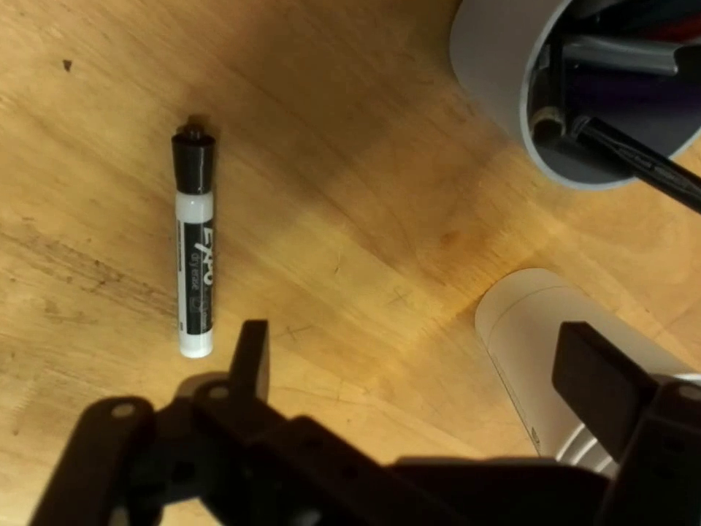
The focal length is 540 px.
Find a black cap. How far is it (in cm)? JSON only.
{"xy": [192, 143], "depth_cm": 22.4}
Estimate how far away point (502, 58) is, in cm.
17.8
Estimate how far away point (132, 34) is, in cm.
21.2
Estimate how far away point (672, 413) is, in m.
0.11
